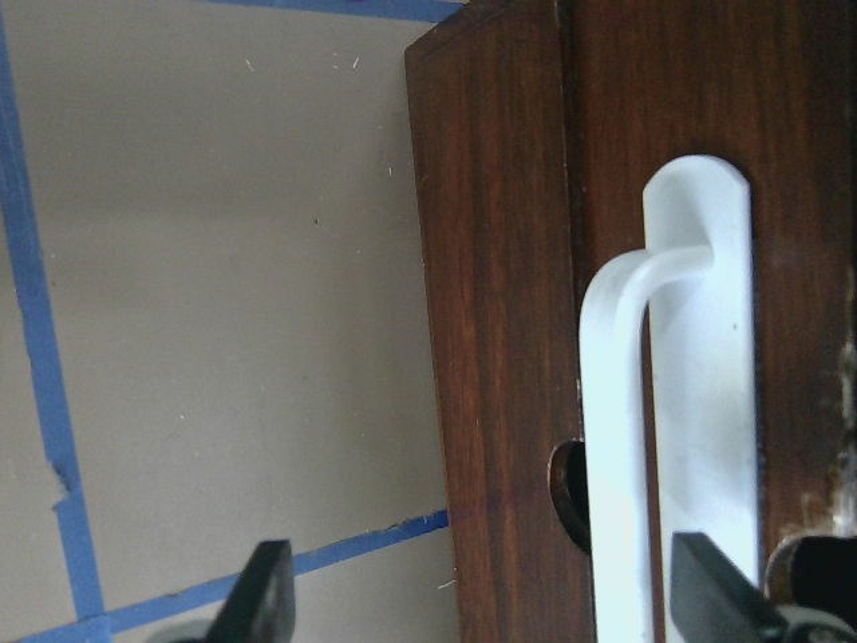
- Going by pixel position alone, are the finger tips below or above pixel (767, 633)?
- Above
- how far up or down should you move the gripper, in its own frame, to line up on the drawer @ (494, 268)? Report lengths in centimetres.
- Up 7.2 cm
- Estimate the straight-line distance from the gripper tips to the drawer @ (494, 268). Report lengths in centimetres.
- About 10.9 cm
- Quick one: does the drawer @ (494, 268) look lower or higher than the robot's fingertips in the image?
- Higher
